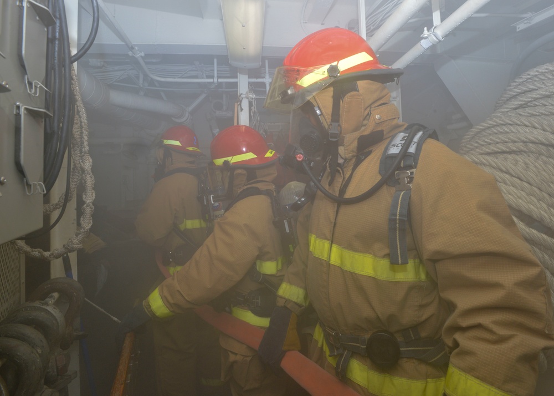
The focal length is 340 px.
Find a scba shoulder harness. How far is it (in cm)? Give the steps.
Position in the image: (402, 187)
Edges: (393, 263), (409, 125)
Span in the image = sqrt((409 - 393)**2 + (263 - 125)**2) = 139 px
Physical span ~ 32.1 cm
Distance from the camera = focal length * physical span / span in the image = 340 * 32.1 / 139 = 78.5 cm
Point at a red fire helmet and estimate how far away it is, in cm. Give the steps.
Position in the image: (324, 66)
Edges: (269, 87), (372, 51)
Span in the image = sqrt((372 - 269)**2 + (87 - 51)**2) = 109 px
Physical span ~ 33.5 cm
Distance from the camera = focal length * physical span / span in the image = 340 * 33.5 / 109 = 104.5 cm
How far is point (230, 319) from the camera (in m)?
1.45
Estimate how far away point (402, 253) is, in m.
0.77
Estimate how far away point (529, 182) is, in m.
0.89
